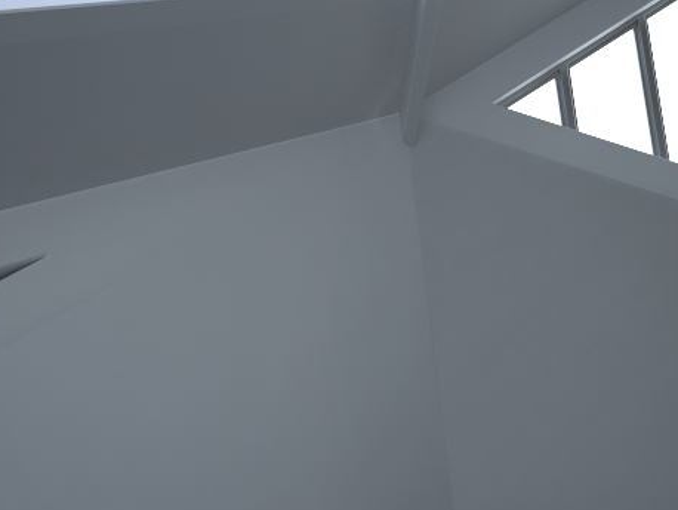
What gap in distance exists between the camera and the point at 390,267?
51.5 ft

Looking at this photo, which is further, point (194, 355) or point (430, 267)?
point (430, 267)

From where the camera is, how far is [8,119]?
1086cm

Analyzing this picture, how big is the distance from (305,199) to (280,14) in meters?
2.31

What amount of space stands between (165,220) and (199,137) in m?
0.99

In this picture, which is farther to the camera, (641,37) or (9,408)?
(641,37)

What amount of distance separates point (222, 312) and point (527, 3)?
6.33 meters

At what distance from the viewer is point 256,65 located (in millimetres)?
13331

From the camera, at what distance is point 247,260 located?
44.5ft

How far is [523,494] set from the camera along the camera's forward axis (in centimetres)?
1592

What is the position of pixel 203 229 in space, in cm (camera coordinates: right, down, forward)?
(-133, -26, 1312)

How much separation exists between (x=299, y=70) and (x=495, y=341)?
4.44 meters

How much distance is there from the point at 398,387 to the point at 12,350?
5573mm

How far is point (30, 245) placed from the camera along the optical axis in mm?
11512

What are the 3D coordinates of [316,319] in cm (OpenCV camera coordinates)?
(-24, 70, 1430)

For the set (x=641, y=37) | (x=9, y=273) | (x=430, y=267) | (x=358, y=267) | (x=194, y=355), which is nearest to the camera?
(x=9, y=273)

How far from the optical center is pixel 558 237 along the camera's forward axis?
16700mm

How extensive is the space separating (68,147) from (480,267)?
251 inches

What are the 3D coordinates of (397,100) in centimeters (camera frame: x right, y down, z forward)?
(73, -193, 1631)

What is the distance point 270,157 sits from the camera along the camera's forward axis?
1434cm

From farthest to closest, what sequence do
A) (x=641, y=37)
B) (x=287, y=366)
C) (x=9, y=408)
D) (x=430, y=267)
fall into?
(x=641, y=37)
(x=430, y=267)
(x=287, y=366)
(x=9, y=408)

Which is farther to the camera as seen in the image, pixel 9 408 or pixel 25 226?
pixel 25 226

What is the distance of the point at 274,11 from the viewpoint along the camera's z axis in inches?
513
